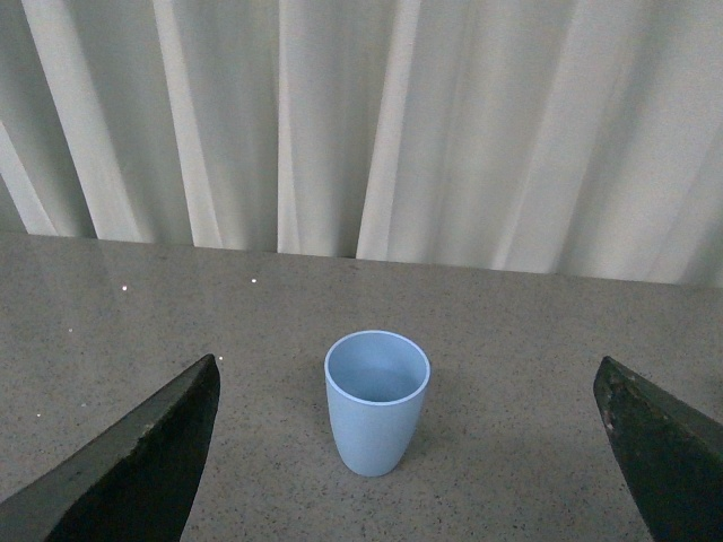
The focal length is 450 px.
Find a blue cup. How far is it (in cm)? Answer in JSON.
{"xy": [377, 372], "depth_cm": 38.5}
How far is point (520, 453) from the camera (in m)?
0.39
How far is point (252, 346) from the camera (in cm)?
50.0
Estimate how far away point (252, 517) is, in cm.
33.8
